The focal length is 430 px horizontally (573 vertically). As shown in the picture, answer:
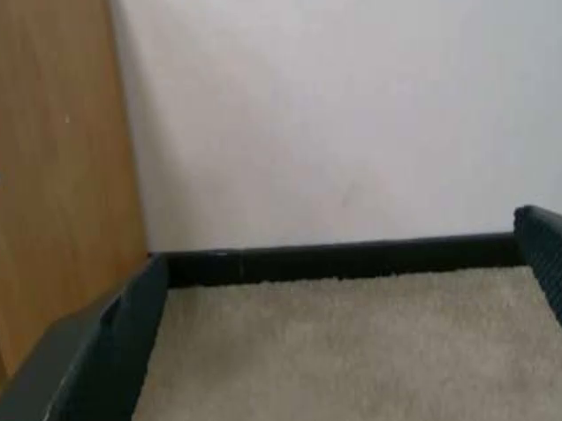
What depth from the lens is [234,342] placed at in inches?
27.81

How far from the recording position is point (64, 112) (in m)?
0.512

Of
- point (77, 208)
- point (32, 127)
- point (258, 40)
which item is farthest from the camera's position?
point (258, 40)

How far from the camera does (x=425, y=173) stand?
0.702 meters

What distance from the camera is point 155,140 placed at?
70.2 centimetres

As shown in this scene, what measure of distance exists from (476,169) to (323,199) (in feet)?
0.848

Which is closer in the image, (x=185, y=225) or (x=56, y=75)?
(x=56, y=75)

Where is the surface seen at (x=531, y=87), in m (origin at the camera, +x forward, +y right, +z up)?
(0.639, 0.393, 0.144)

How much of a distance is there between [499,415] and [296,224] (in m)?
0.373

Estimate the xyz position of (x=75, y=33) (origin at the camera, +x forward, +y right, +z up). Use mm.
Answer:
(534, -250, 163)

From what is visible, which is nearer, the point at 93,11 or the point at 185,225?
the point at 93,11

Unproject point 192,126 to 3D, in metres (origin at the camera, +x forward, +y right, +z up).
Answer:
(0.690, -0.139, 0.101)

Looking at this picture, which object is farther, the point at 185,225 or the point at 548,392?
the point at 185,225

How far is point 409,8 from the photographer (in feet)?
1.986

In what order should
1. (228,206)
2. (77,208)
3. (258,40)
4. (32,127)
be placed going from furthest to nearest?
(228,206)
(258,40)
(77,208)
(32,127)

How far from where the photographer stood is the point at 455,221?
0.733m

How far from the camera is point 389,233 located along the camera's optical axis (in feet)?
2.455

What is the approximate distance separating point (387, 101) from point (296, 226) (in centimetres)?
22.4

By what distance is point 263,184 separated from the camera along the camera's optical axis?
0.723 metres

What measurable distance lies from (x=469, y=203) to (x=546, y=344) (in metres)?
0.200

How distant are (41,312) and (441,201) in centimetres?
58.7

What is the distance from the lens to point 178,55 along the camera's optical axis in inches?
25.53

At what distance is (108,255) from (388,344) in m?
0.426
